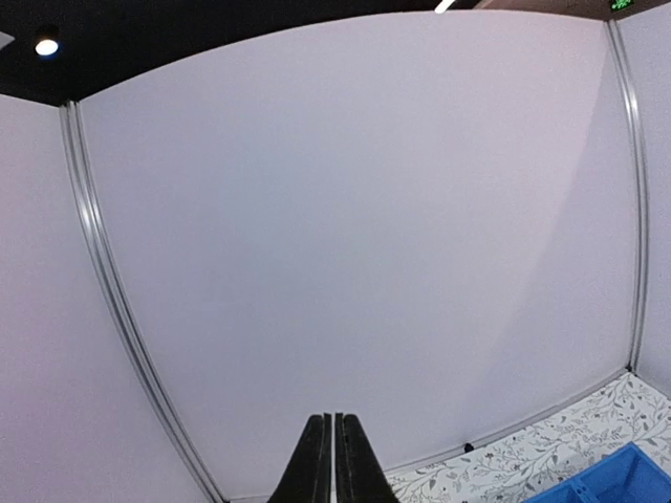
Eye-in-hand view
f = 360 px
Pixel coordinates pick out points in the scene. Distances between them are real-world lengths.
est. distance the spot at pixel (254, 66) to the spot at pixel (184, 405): 665 mm.
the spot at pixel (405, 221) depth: 619 mm.
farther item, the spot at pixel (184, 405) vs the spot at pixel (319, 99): The spot at pixel (184, 405).
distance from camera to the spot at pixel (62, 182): 487 mm.
